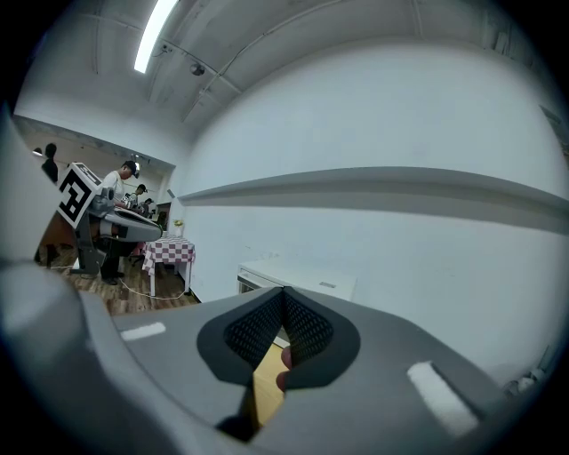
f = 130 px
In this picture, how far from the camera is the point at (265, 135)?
Estimated at 91.8 centimetres.
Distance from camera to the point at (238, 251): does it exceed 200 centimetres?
No
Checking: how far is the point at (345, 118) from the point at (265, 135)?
My estimate is 59.4 centimetres.
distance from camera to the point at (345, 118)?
Roughly 57.4 centimetres.
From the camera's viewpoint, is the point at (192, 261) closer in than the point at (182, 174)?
Yes
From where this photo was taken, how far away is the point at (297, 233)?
That's 83.1 centimetres.
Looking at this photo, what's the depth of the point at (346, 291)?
33.3 centimetres or so.
